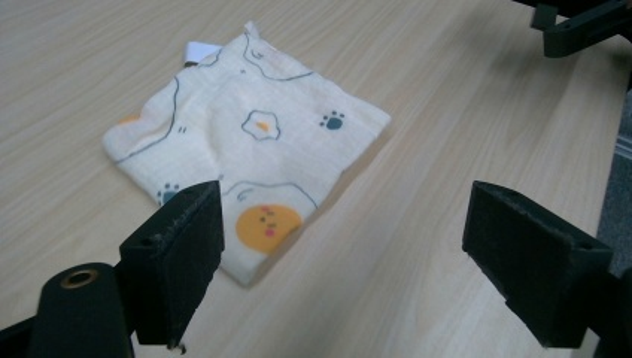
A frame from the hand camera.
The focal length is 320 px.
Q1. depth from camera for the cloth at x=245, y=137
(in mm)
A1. Measured from the camera, the cloth at x=245, y=137 is 221 mm away.

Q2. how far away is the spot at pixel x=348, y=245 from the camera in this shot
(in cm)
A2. The z-distance from the camera to the spot at pixel x=348, y=245 is 19.4 cm.

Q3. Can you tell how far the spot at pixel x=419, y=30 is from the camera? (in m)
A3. The distance from the camera to the spot at pixel x=419, y=30 is 0.316 m.

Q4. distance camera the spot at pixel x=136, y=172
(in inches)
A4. The distance between the lens and the spot at pixel x=136, y=172 is 8.1 in.

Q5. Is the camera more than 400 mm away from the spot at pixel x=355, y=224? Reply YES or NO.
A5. NO

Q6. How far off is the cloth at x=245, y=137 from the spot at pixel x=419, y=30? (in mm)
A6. Going straight from the spot at pixel x=419, y=30 to the cloth at x=245, y=137 covers 212 mm.

